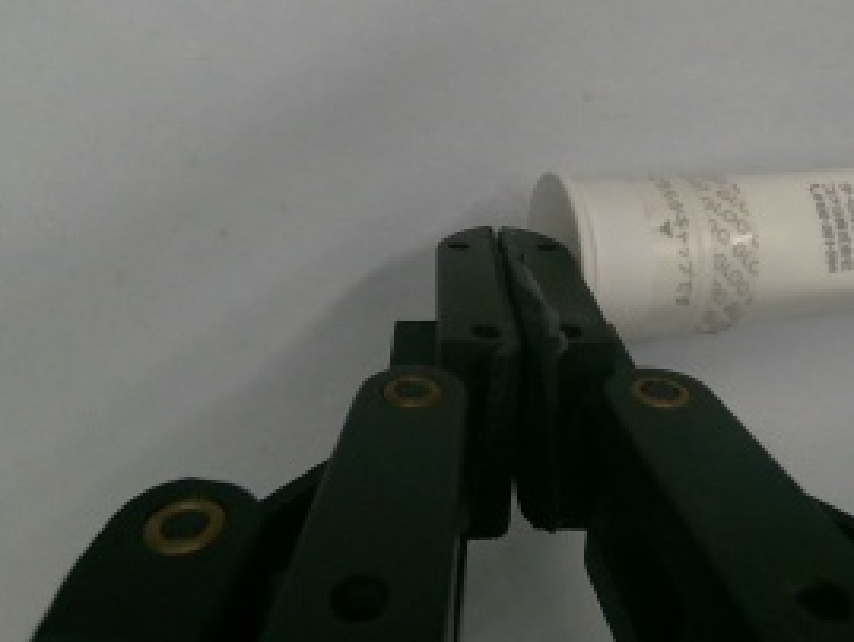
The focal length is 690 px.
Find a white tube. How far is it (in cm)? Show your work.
Position in the image: (712, 252)
Edge pixels: (824, 173), (829, 306)
Size in the image = sqrt((829 - 824)**2 + (306 - 173)**2) = 133 px
Physical size ~ 2.1 cm
Distance = focal length * physical size / size in the image = 690 * 2.1 / 133 = 10.9 cm
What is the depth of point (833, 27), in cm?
13.3
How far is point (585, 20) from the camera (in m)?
0.129
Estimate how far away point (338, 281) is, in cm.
11.5
